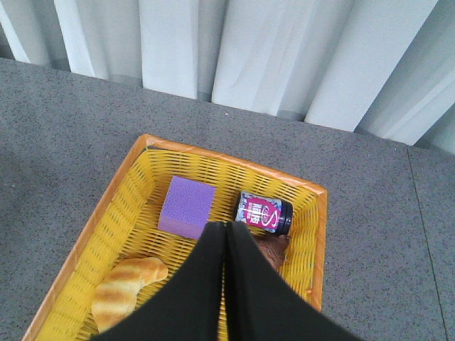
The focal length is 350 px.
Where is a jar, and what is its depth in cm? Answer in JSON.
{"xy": [264, 213], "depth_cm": 48.7}
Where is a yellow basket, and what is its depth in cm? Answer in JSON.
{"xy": [316, 213], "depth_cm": 49.3}
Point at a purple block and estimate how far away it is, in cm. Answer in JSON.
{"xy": [186, 207], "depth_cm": 45.2}
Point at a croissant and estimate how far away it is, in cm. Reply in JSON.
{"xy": [128, 280], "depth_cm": 41.1}
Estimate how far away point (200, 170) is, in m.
0.517
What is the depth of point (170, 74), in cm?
62.0
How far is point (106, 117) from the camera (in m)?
0.591
